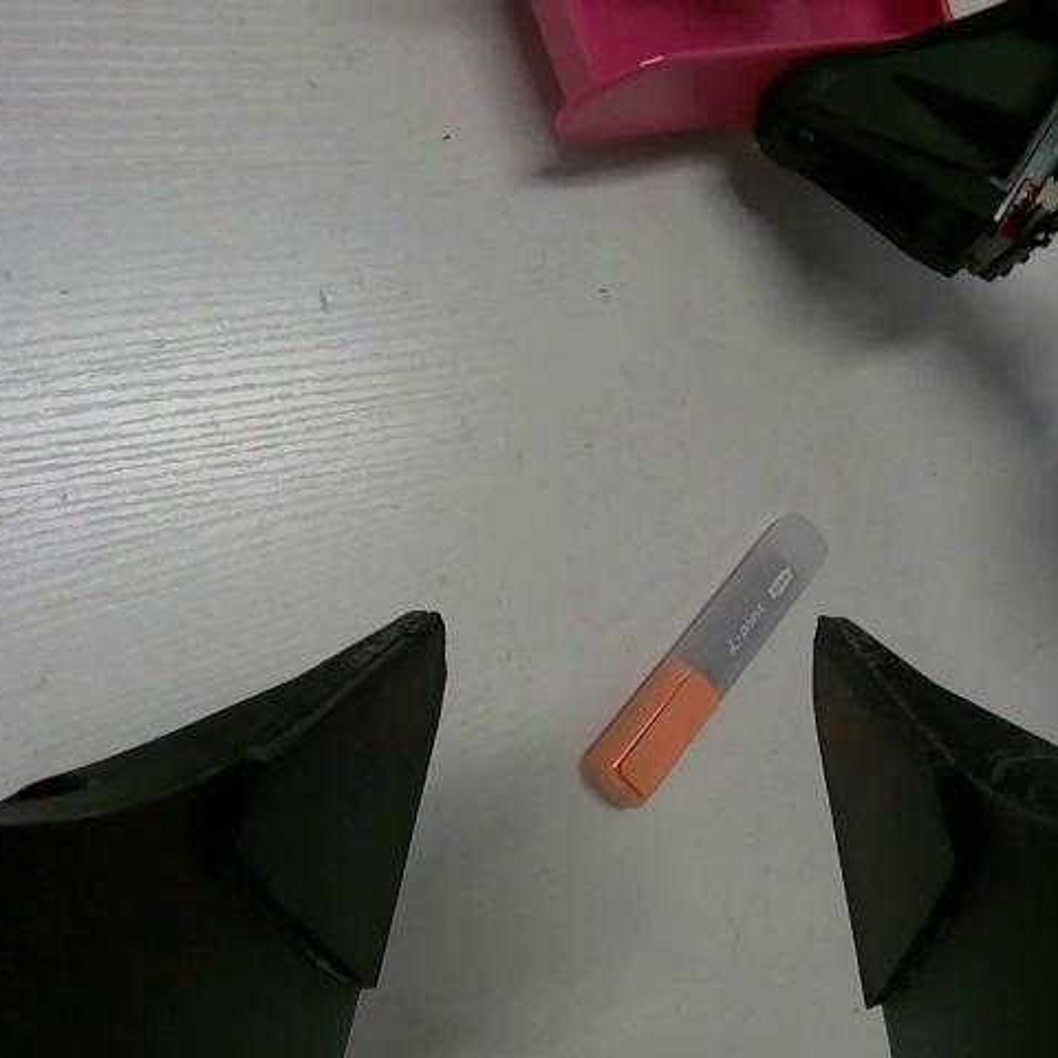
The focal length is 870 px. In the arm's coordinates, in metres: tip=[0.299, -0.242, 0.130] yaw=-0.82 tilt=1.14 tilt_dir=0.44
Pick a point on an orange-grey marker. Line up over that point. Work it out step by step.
Orange-grey marker: at (640, 748)
Going straight down, the gripper lands at: (416, 651)
Gap right in the image ≈ 0.067 m
Gap up in the image ≈ -0.030 m
Image right, in the arm's axes = (cos(yaw), sin(yaw)) = (cos(-0.82), sin(-0.82)) = (0.682, -0.731)
Image up, in the arm's axes = (-sin(yaw), cos(yaw)) = (0.731, 0.682)
Move = gap right × image right + gap up × image up = 0.067 × (0.682, -0.731) + (-0.030) × (0.731, 0.682) = (0.024, -0.069) m
New position = tip + move = (0.299, -0.242) + (0.024, -0.069) = (0.323, -0.311) m
Distance to move = √(0.024² + (-0.069)²) = 0.073 m
Lined up to begin with (within 0.02 m)? 0.073 ≥ 0.02, so no
